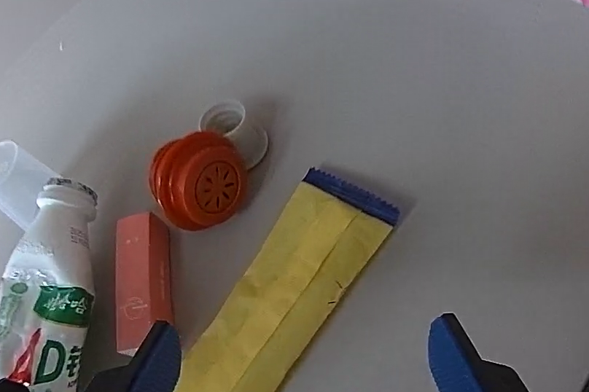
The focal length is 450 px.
Would the orange ribbed cap near <201, 180> go between two walls 9.9 cm apart?
Yes.

When you look at this picture and think about how far things are from the camera, which would you say is nearer, the grey table near <376, 51> or the yellow blue-edged wrapper near <281, 328>?
When the grey table near <376, 51> and the yellow blue-edged wrapper near <281, 328> are compared by distance to the camera, the closer is the yellow blue-edged wrapper.

For this image, determine the depth of the orange ribbed cap near <201, 180>.
Measured from the camera, the orange ribbed cap near <201, 180> is 18.3 cm away.

